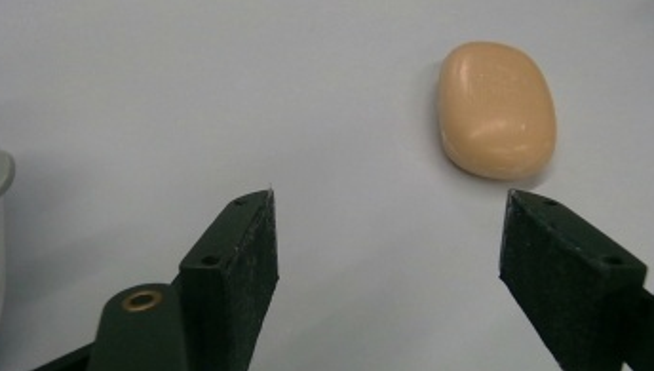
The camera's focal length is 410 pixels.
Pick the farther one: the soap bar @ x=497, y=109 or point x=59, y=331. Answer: soap bar @ x=497, y=109
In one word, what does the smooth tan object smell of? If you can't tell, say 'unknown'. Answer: Unknown
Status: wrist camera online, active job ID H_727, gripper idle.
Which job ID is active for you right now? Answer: The active job ID is H_727.
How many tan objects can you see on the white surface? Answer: I can see one tan object.
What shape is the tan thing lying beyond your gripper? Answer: A rounded rectangle
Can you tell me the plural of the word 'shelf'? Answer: The plural of 'shelf' is 'shelves'.
